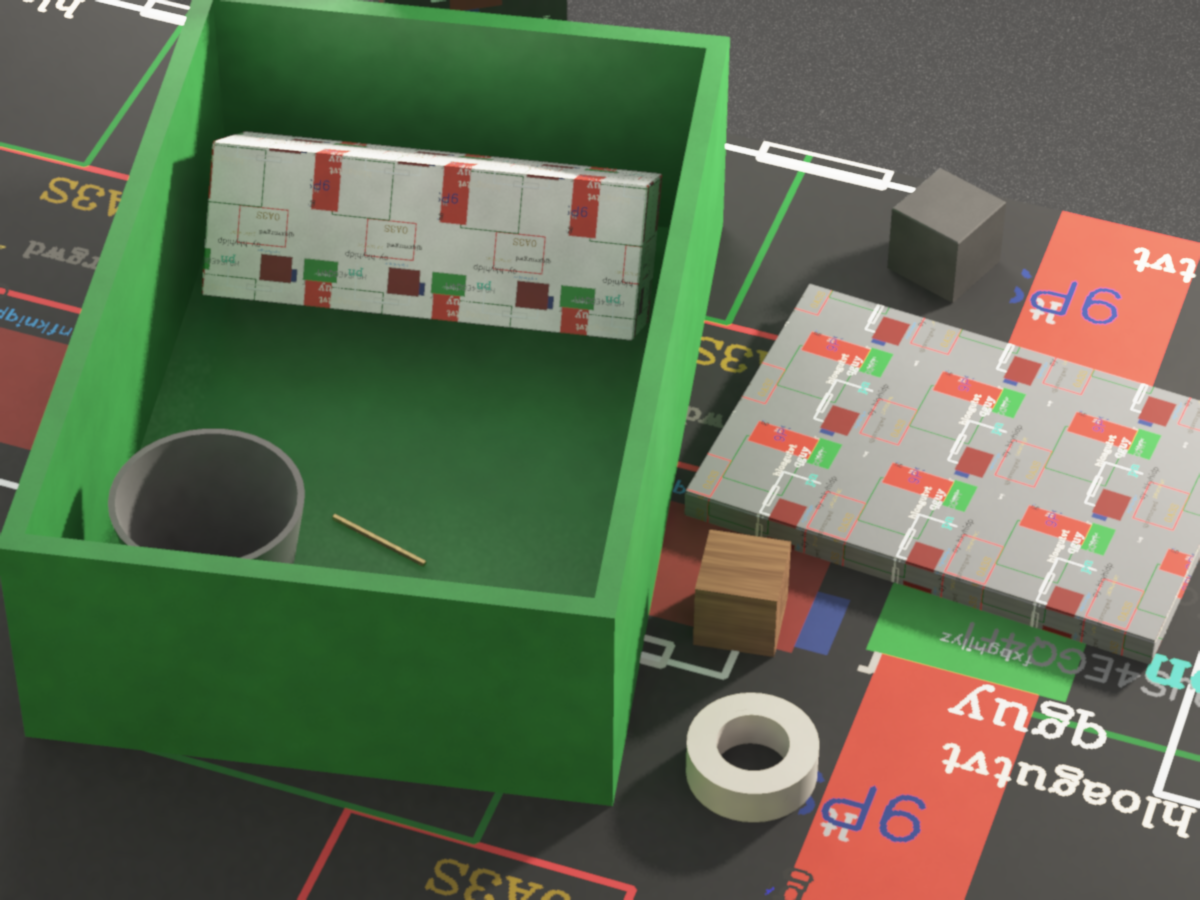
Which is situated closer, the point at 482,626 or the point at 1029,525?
the point at 482,626

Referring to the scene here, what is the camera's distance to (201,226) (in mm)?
1879

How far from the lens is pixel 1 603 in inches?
68.18

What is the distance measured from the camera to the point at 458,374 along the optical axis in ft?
6.017

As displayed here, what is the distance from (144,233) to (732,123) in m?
1.582

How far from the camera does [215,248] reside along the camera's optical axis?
1.808 metres

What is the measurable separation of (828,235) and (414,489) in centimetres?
27.0

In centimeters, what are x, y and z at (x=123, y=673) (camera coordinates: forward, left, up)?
(163.6, 20.4, -9.6)

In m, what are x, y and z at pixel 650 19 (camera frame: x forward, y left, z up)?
(3.394, -0.045, 0.382)

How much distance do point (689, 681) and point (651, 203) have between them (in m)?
0.245

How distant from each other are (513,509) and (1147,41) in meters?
1.732

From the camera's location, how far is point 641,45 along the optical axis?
1829 millimetres

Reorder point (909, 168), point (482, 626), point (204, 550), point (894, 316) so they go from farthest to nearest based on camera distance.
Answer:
point (909, 168) > point (894, 316) > point (204, 550) > point (482, 626)

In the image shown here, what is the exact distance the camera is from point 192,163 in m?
1.843

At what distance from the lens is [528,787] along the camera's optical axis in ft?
5.412

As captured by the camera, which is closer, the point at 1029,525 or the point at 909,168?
the point at 1029,525

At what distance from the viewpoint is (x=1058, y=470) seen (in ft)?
5.818
